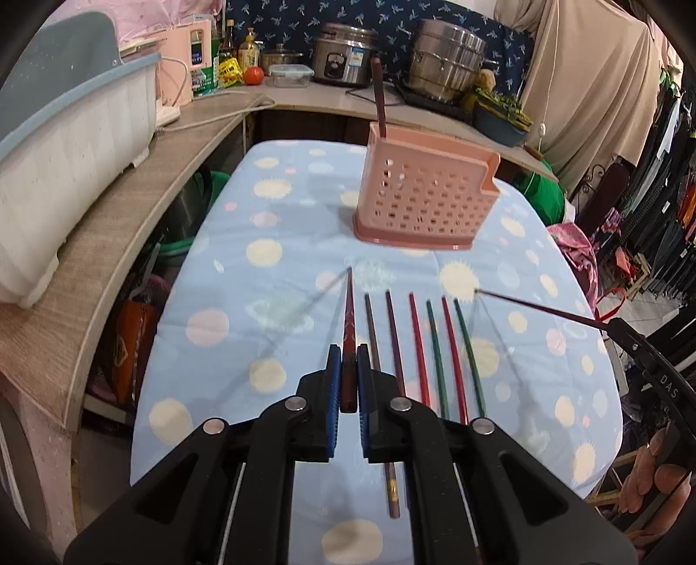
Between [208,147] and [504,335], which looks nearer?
[504,335]

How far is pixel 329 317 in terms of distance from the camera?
0.281 meters

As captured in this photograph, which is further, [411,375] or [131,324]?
[131,324]

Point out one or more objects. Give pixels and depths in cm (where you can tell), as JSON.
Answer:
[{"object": "white-and-grey bin", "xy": [65, 165]}, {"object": "pink perforated basket", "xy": [423, 204], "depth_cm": 31.2}, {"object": "blue planet-print cloth", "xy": [269, 304], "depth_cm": 27.8}, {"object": "wooden counter", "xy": [108, 226]}, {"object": "dark red chopstick", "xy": [348, 322]}]

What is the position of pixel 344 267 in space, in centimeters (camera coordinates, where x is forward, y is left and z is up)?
(32.6, 0.5, 1.8)

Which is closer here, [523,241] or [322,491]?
[322,491]

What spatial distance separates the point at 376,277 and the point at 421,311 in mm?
69

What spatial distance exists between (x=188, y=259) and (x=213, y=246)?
3.8 cm

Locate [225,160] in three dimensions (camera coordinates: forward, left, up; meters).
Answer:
(0.689, 0.373, 0.369)

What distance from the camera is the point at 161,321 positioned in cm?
24.2

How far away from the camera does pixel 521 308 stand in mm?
329

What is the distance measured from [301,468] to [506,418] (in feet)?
0.725

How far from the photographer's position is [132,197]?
0.840ft

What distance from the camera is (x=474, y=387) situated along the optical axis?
0.252m

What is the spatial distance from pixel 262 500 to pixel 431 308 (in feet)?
0.964

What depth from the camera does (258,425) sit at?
0.061 meters

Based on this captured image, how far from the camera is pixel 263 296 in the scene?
0.930 ft

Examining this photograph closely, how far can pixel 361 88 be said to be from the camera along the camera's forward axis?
833 millimetres
